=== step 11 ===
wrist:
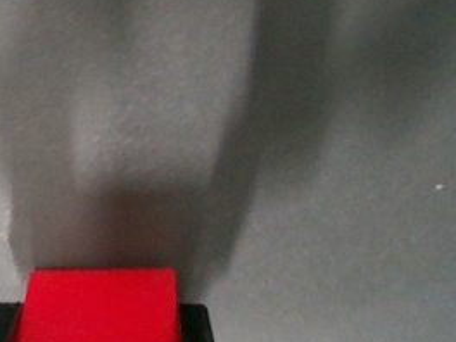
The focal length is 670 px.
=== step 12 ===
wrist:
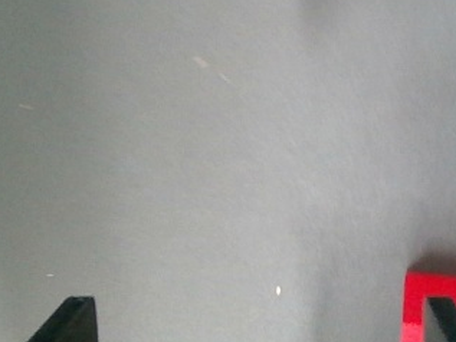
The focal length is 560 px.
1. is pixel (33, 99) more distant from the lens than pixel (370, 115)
yes
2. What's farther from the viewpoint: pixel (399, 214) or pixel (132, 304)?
My answer is pixel (132, 304).
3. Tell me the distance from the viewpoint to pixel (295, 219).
About 275 mm.
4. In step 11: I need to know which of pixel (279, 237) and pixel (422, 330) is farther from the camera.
It would be pixel (422, 330).
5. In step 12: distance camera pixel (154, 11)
Roughly 249 mm.
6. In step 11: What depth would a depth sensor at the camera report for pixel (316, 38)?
Estimated at 132 mm.
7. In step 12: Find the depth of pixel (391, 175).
Somewhere near 245 mm.
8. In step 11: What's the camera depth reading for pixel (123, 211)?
Its depth is about 152 mm.
